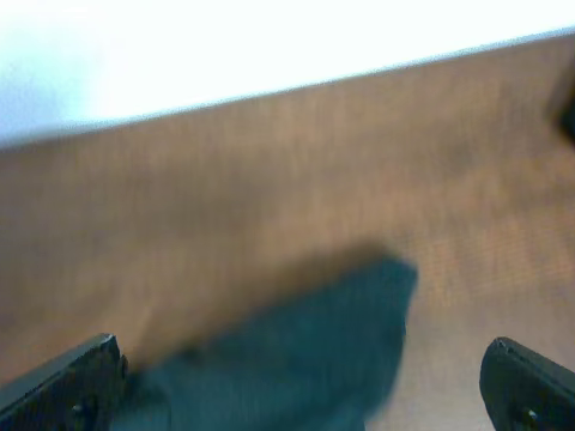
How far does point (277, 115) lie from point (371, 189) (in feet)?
0.24

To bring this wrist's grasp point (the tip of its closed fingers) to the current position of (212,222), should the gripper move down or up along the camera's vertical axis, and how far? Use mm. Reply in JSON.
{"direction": "up", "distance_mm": 31}

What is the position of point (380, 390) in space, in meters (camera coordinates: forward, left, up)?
(0.186, -0.045, -0.085)

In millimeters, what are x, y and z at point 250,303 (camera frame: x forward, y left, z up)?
(205, 19, -46)

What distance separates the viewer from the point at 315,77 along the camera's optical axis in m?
0.24

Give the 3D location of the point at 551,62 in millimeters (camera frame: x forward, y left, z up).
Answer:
(232, -163, 94)

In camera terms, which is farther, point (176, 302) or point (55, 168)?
point (55, 168)

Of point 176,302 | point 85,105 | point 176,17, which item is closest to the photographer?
point 176,17

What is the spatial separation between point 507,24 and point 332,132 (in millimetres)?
127

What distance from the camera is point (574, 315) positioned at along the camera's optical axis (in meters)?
0.19

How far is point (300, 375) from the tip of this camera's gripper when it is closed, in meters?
0.10

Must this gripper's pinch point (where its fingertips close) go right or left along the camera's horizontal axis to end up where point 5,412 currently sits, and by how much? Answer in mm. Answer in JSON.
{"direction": "left", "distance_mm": 46}

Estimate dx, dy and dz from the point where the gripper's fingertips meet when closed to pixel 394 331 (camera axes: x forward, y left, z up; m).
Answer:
(0.097, -0.050, -0.023)

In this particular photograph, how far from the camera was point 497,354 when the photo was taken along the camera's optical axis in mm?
87

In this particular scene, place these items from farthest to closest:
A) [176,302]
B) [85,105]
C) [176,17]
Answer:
[85,105]
[176,302]
[176,17]

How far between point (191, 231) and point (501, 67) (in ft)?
0.69

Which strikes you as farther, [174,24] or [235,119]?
[235,119]

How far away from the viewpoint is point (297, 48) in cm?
21.9

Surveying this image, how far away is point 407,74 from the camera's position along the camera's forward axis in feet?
0.78

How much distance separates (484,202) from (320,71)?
0.407ft

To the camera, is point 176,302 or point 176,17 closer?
point 176,17

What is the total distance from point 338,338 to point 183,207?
0.363ft

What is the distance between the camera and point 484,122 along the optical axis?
22.4 centimetres

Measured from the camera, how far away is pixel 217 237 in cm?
21.6

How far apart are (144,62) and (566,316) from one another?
0.837 ft

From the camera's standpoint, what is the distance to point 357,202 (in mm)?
216

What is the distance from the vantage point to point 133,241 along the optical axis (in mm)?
219
